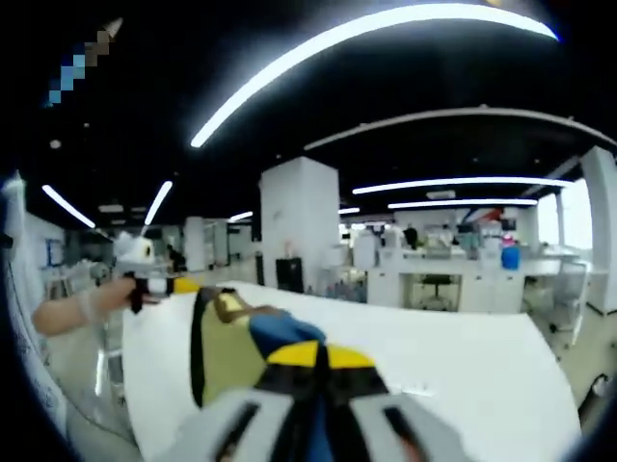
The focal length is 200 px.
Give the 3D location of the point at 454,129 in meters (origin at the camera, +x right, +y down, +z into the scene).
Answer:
(2.089, -1.842, 2.184)

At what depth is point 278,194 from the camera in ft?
10.776

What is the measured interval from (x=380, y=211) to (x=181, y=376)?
20.696 feet

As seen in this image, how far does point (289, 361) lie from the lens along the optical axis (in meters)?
0.086

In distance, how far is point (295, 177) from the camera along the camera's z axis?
10.091 ft

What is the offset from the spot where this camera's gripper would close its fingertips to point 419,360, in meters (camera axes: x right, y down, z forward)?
(0.307, 0.295, 0.382)

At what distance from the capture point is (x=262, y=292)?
4.839ft

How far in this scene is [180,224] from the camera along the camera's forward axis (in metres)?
5.458

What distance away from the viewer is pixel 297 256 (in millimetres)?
3096

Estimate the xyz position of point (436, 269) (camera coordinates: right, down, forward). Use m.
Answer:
(1.403, 0.250, 2.121)

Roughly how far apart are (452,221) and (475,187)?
56.00 inches

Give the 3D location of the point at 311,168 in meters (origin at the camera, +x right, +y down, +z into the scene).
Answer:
(-0.107, -1.324, 3.161)

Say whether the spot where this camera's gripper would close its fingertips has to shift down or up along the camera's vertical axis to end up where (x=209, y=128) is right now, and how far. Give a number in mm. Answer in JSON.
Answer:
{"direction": "up", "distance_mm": 1457}

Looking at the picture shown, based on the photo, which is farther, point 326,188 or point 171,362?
point 326,188

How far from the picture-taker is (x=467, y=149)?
2.662 m

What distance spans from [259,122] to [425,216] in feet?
19.125

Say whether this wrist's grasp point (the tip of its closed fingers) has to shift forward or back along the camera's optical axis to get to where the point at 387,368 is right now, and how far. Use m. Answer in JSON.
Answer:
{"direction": "forward", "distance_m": 0.376}

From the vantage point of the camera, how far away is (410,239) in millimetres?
5195

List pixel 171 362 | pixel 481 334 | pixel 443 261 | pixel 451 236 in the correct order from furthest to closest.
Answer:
pixel 451 236, pixel 443 261, pixel 481 334, pixel 171 362

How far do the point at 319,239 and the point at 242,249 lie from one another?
139.96 inches

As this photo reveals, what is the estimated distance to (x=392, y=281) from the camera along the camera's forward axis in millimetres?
2288

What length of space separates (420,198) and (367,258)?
437.6 cm

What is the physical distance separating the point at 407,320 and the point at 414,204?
5.824 metres

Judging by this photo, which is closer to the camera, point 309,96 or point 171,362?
point 171,362

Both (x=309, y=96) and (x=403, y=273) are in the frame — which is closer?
(x=309, y=96)

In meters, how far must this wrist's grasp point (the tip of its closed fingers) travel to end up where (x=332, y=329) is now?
0.746

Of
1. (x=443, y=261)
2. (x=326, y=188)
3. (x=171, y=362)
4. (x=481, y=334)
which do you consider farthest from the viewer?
(x=326, y=188)
